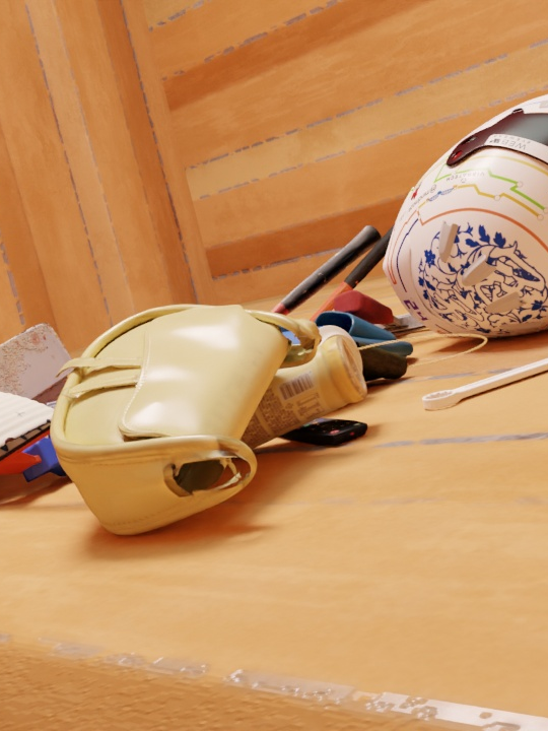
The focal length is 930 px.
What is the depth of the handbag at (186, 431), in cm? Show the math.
Edges: (66, 363), (307, 361)
Physical size across the line of sight ≈ 17.4 cm
Apparent size = √((307 - 66)² + (363 - 361)²) = 241 px
Distance = focal length · physical size / apparent size = 930 · 17.4 / 241 = 67.1 cm
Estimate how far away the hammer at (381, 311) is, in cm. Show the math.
Edges: (335, 296), (420, 329)
Physical size across the line of sight ≈ 11.7 cm
Apparent size = √((420 - 335)² + (329 - 296)²) = 91 px
Distance = focal length · physical size / apparent size = 930 · 11.7 / 91 = 119.6 cm
